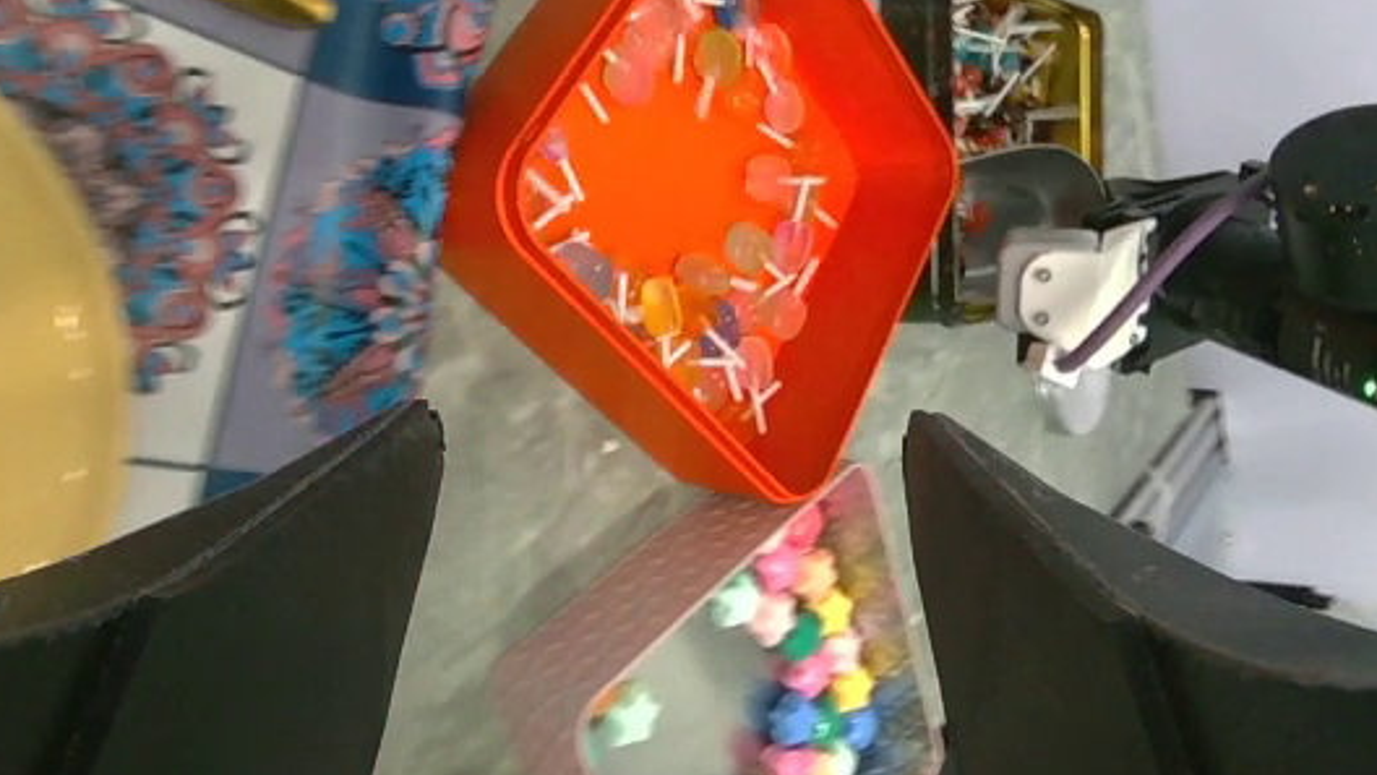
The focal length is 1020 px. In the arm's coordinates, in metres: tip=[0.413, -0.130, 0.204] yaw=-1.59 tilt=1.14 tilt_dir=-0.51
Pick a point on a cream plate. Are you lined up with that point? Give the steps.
Cream plate: at (3, 343)
Where the gripper would land if lowered vertically: (206, 394)
Gap right in the image: about -0.049 m
Gap up in the image: about 0.013 m
Image right, in the arm's axes = (cos(yaw), sin(yaw)) = (cos(-1.59), sin(-1.59)) = (-0.019, -1.000)
Image up, in the arm's axes = (-sin(yaw), cos(yaw)) = (1.000, -0.019)
Move = gap right * image right + gap up * image up = -0.049 * (-0.019, -1.000) + 0.013 * (1.000, -0.019) = (0.014, 0.049) m
New position = tip + move = (0.413, -0.130) + (0.014, 0.049) = (0.427, -0.081) m
Length of the move = sqrt(0.014^2 + 0.049^2) = 0.051 m
Lined up (within 0.02 m)? 0.051 >= 0.02, so no
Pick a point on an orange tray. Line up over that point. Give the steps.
Orange tray: at (658, 168)
Where the gripper would land if lowered vertically: (206, 394)
Gap right in the image: about 0.162 m
Gap up in the image: about 0.085 m
Image right, in the arm's axes = (cos(yaw), sin(yaw)) = (cos(-1.59), sin(-1.59)) = (-0.019, -1.000)
Image up, in the arm's axes = (-sin(yaw), cos(yaw)) = (1.000, -0.019)
Move = gap right * image right + gap up * image up = 0.162 * (-0.019, -1.000) + 0.085 * (1.000, -0.019) = (0.082, -0.164) m
New position = tip + move = (0.413, -0.130) + (0.082, -0.164) = (0.495, -0.294) m
Length of the move = sqrt(0.082^2 + (-0.164)^2) = 0.183 m
Lined up before moving (within 0.02 m)? 0.183 >= 0.02, so no
